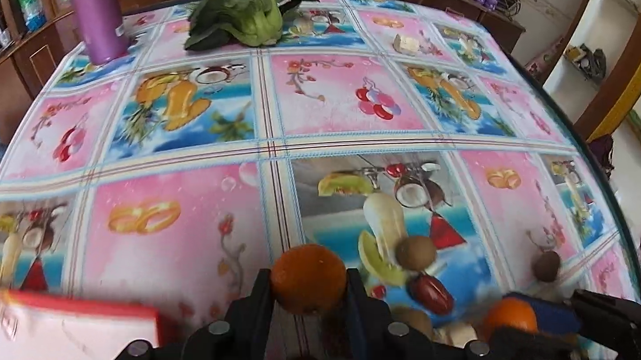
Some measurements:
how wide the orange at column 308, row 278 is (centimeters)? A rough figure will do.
Somewhere near 3 centimeters.
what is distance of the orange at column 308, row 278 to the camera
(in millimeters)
Around 103 millimeters.
